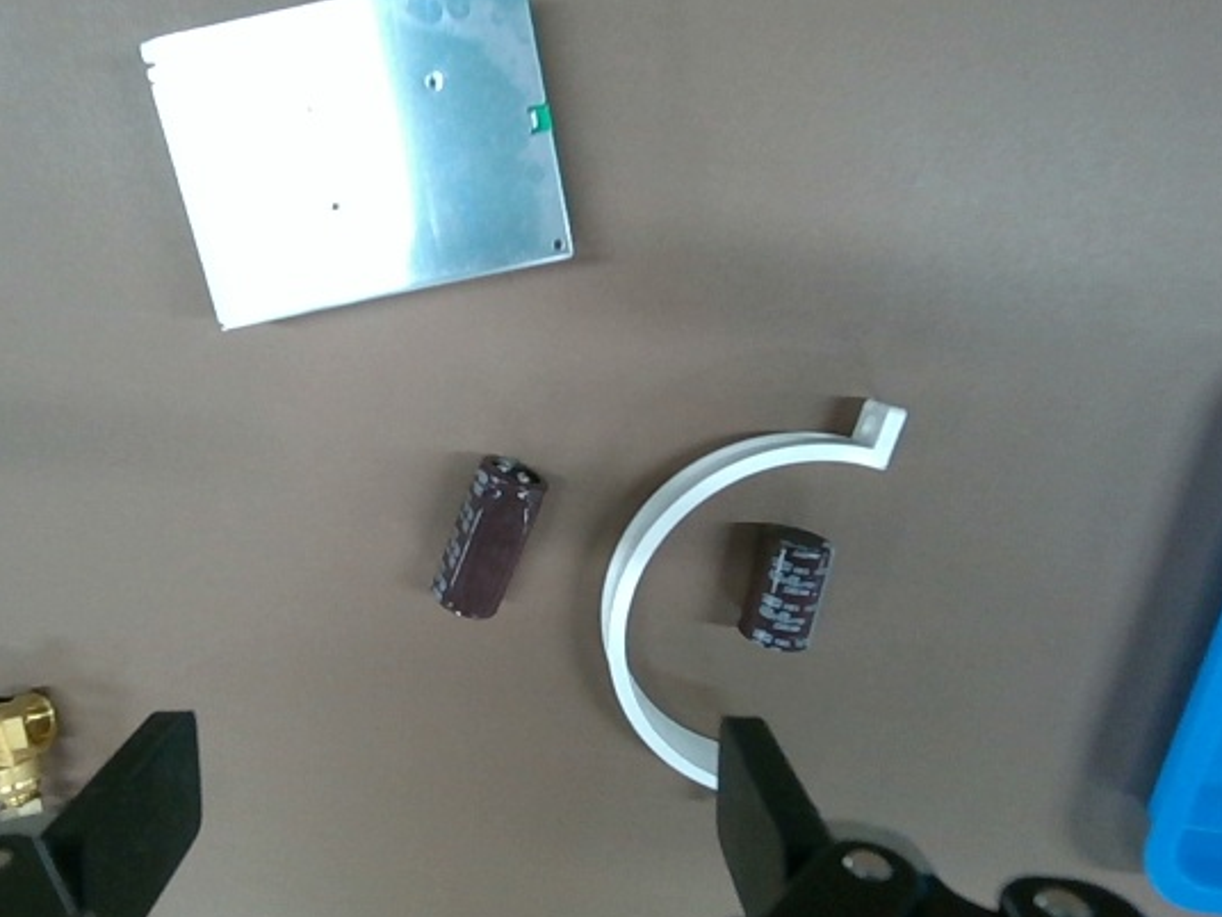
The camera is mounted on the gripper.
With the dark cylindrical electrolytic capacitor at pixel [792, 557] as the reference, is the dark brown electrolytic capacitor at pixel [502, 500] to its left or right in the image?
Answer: left
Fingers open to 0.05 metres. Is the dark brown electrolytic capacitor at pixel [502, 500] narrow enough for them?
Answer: yes
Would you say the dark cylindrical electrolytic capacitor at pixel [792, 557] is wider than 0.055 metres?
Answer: no
